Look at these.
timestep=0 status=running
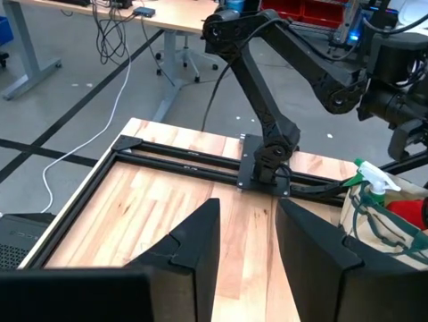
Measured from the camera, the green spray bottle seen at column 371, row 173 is 53 centimetres away.
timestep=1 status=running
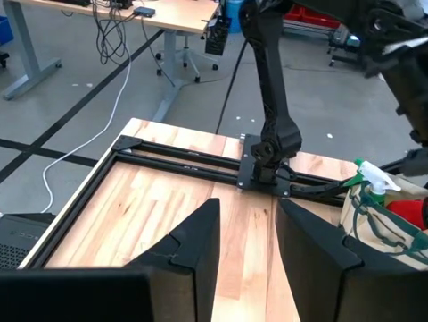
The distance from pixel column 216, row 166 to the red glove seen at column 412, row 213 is 42 centimetres.
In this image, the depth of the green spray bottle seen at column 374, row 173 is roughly 53 centimetres.
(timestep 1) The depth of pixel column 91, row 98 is 246 centimetres.
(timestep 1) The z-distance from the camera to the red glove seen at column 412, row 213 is 49 centimetres.
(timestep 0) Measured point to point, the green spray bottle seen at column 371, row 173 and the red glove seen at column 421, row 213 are 10 centimetres apart.
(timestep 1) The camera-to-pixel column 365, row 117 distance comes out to 274 centimetres.
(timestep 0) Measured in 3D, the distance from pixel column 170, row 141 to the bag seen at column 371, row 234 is 52 centimetres.
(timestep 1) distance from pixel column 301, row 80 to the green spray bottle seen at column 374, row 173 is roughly 288 centimetres
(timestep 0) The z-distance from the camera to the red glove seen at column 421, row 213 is 48 centimetres.
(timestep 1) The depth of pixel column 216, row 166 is 73 centimetres.
